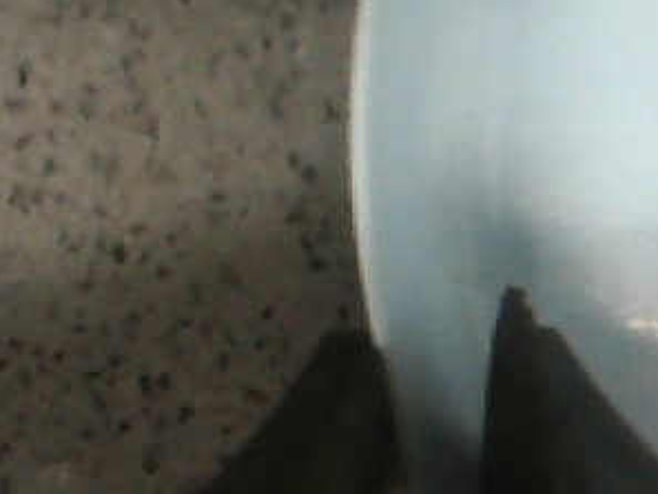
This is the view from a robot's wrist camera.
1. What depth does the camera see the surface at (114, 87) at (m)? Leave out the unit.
0.127
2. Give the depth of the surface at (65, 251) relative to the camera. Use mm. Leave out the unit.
129
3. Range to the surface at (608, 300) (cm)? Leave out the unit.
12.7
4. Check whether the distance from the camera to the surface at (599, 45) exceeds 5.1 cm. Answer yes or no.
yes
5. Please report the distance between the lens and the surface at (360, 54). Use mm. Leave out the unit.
125
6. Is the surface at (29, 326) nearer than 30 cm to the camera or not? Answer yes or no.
yes
